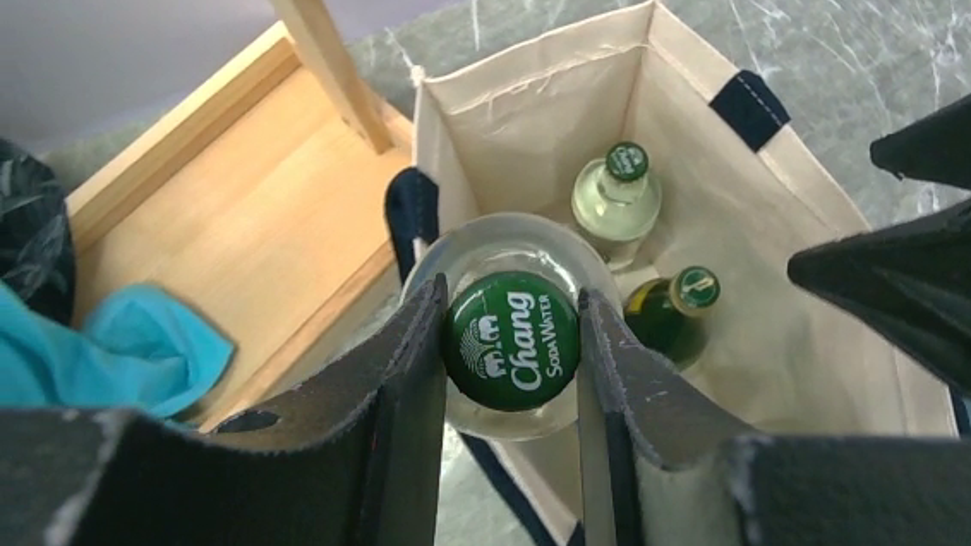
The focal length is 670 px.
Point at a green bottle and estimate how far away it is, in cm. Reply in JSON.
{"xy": [664, 309], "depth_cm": 42.1}
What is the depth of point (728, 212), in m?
0.420
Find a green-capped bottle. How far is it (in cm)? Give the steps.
Location: (615, 191)
Endpoints: (589, 163), (647, 233)
Apparent span = sqrt((647 - 589)^2 + (233 - 163)^2) = 91 px
Actual span ≈ 6.6 cm
Distance from the camera = focal length * actual span / apparent span = 670 * 6.6 / 91 = 48.6 cm
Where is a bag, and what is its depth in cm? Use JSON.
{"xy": [508, 126], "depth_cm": 40.4}
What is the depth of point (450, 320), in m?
0.132
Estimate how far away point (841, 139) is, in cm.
62.4
